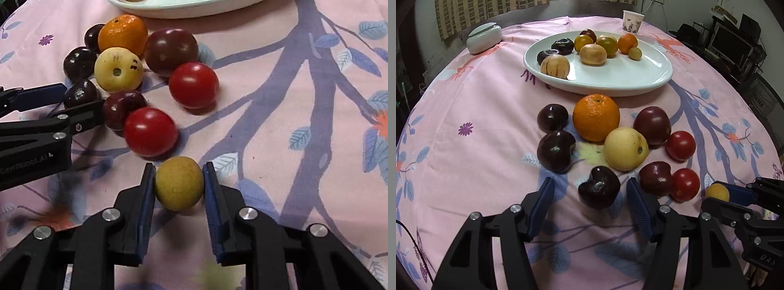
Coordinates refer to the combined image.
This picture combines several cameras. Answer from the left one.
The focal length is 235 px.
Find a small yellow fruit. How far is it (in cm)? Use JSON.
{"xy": [178, 184], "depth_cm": 10.4}
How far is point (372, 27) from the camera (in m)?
0.157
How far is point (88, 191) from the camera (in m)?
0.144
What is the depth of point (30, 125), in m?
0.108
